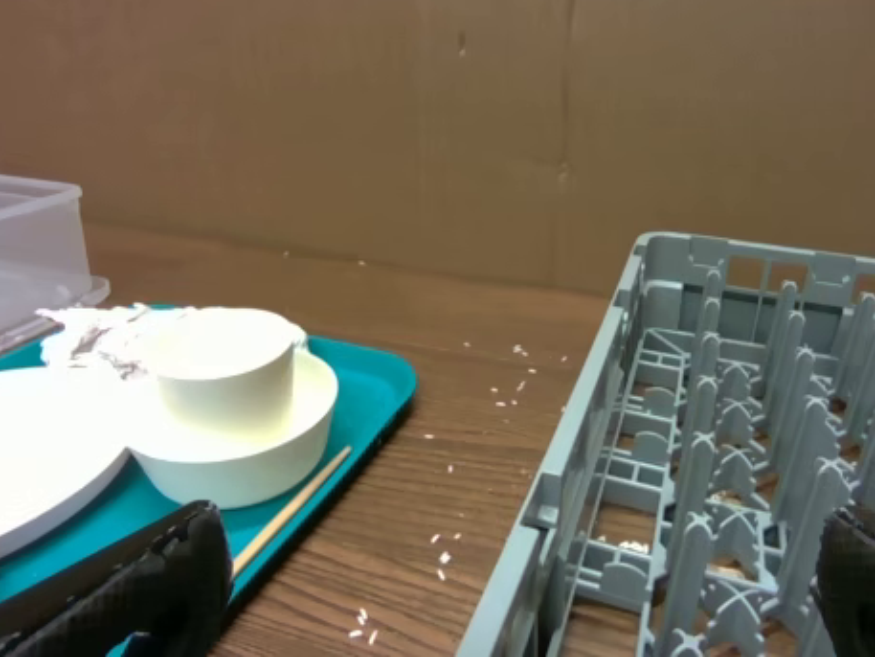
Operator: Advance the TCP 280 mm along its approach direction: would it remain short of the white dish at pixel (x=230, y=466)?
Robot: No.
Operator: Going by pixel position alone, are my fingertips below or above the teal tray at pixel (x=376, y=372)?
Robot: Below.
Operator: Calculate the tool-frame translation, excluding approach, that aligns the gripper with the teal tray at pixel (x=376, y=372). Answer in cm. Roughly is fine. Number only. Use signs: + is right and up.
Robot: [-11, -17]
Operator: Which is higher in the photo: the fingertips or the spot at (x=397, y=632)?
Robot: The fingertips.
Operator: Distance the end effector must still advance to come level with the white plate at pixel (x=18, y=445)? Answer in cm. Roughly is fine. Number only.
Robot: 24
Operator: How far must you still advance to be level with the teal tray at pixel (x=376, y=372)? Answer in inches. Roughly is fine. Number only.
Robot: 13
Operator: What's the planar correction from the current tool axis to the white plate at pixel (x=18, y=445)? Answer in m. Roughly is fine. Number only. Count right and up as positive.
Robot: [-0.31, -0.16]
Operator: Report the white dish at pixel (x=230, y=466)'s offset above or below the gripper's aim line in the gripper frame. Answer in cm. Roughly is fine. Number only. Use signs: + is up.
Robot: -13
